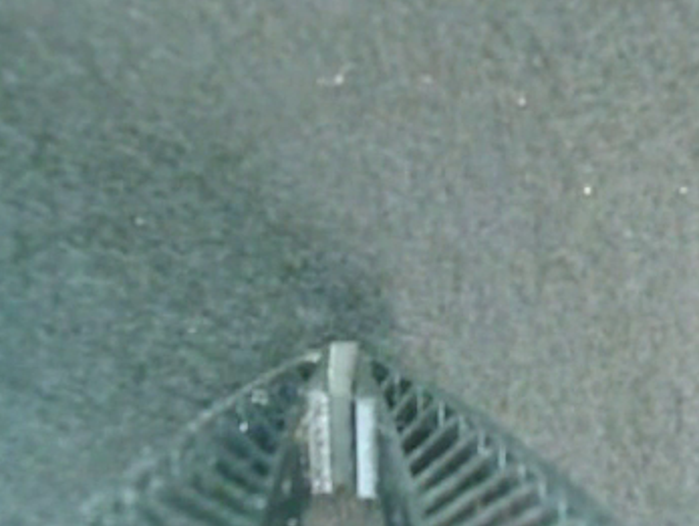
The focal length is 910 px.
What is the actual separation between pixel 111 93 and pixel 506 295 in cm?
7.4

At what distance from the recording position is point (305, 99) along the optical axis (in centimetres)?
15.2

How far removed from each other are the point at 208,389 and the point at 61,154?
0.046m

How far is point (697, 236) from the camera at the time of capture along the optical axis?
0.490 feet

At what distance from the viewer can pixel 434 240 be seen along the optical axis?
153 millimetres

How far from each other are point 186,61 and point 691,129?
0.280ft

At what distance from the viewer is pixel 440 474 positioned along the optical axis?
10.4cm

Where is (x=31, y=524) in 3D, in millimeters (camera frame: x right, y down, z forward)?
(-54, 44, 165)

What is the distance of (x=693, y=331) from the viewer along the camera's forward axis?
15.1cm

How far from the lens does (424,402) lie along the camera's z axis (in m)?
0.119

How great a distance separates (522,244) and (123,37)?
7.5 centimetres

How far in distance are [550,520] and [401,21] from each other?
0.287 feet

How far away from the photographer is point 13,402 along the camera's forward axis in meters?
0.163

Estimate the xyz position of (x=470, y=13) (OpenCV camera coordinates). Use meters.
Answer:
(0.020, -0.042, 0.149)

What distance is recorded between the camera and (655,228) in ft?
0.491

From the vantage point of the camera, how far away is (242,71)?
152 millimetres

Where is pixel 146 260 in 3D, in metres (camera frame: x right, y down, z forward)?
(-0.034, 0.000, 0.157)

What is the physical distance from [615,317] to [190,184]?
0.246 feet
